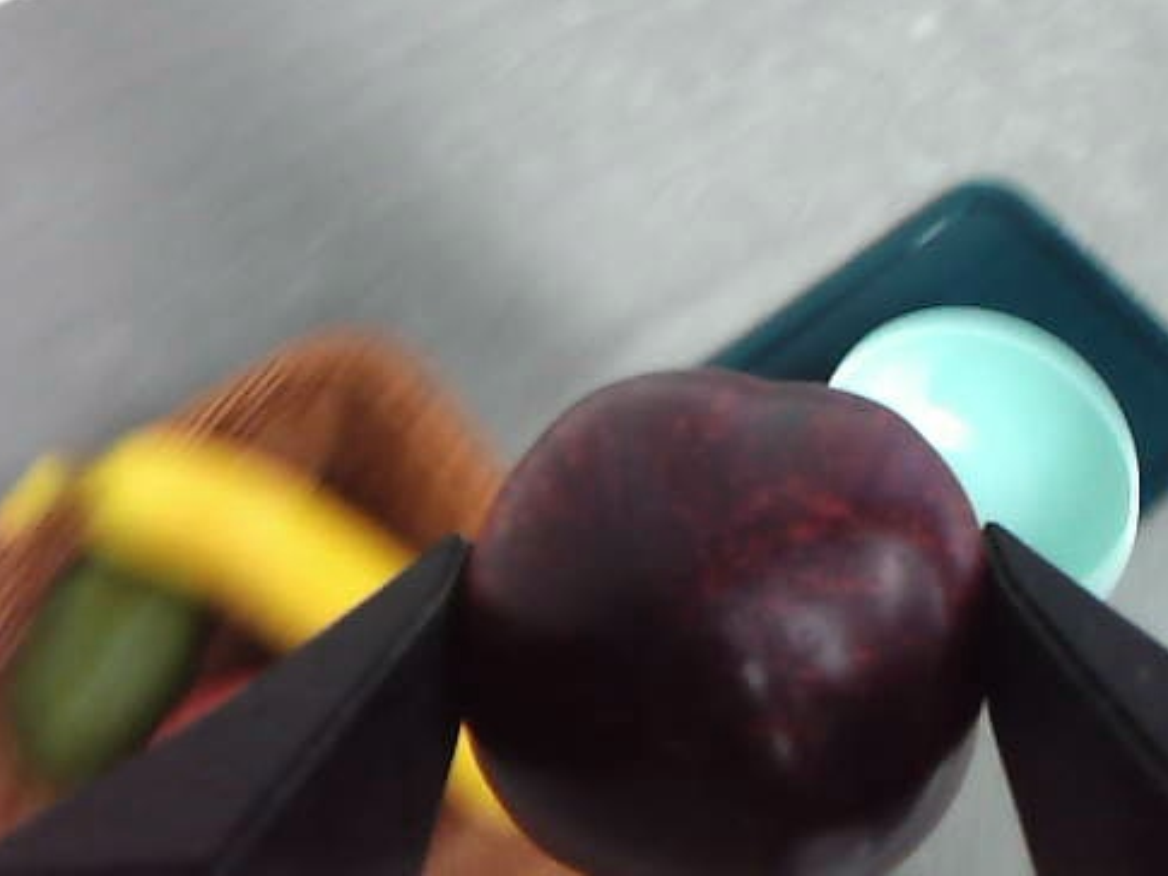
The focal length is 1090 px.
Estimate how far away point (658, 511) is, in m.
0.096
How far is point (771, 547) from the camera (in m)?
0.092
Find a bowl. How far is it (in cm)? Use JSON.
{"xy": [1012, 434], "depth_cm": 44.6}
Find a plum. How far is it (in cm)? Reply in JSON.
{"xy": [723, 646], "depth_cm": 9.0}
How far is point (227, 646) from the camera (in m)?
0.367
